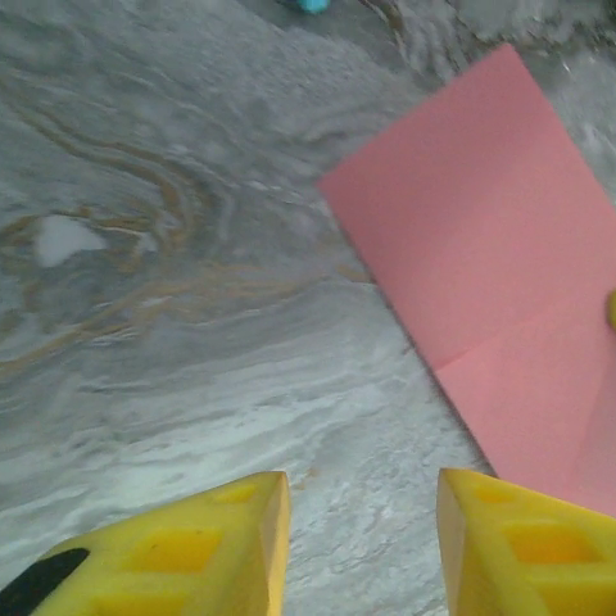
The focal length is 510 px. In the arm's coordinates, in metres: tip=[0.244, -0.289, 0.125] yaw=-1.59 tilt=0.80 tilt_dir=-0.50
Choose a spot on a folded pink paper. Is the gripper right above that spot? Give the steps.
Folded pink paper: at (515, 257)
Spot straight below the gripper: (234, 466)
Gap right in the image ≈ 0.104 m
Gap up in the image ≈ 0.085 m
Image right, in the arm's axes = (cos(yaw), sin(yaw)) = (cos(-1.59), sin(-1.59)) = (-0.019, -1.000)
Image up, in the arm's axes = (-sin(yaw), cos(yaw)) = (1.000, -0.019)
Move = gap right · image right + gap up · image up = 0.104 · (-0.019, -1.000) + 0.085 · (1.000, -0.019) = (0.083, -0.106) m
New position = tip + move = (0.244, -0.289) + (0.083, -0.106) = (0.327, -0.395) m
Distance to move = √(0.083² + (-0.106)²) = 0.135 m
Lined up (within 0.02 m)? 0.135 ≥ 0.02, so no
